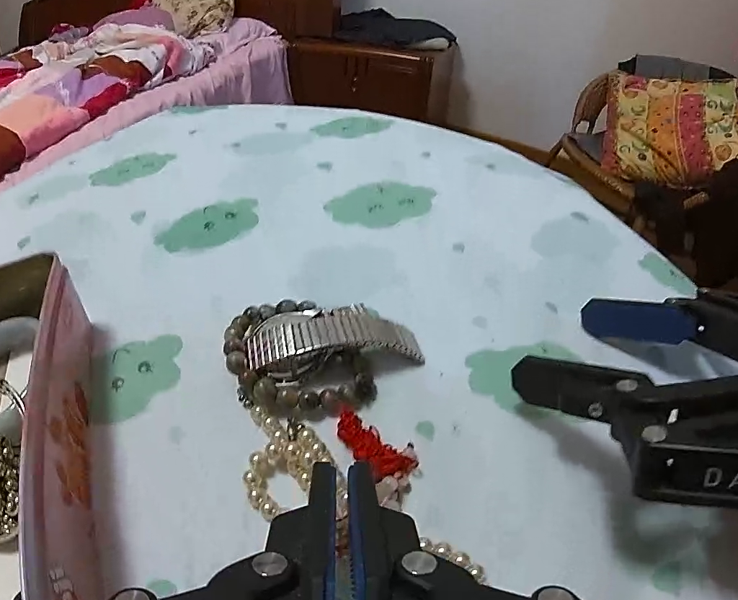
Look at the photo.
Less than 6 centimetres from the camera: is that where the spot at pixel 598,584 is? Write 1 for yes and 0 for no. 0
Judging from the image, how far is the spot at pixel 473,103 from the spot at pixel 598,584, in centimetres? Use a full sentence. The Euclidean distance from the spot at pixel 473,103 to the spot at pixel 598,584 measures 188.0 centimetres.
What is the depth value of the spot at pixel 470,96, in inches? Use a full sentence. The estimated depth of the spot at pixel 470,96 from the camera is 66.7 inches.
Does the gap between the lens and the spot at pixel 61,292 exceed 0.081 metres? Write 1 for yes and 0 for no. 1
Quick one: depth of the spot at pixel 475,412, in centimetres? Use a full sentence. The spot at pixel 475,412 appears at a camera distance of 16.9 centimetres.
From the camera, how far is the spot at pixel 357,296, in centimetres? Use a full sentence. The spot at pixel 357,296 appears at a camera distance of 21.5 centimetres.
